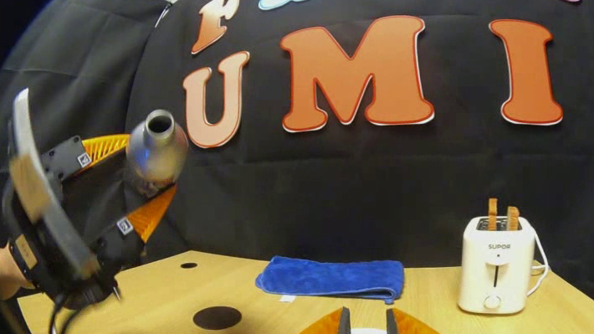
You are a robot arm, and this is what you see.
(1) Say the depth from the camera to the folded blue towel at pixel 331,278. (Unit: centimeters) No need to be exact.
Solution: Estimated at 55 cm.
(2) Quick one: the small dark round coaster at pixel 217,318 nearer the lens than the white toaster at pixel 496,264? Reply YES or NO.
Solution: NO.
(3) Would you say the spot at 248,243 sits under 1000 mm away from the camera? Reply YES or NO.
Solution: YES.
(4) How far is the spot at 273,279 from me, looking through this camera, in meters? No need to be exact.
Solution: The depth is 0.56 m.
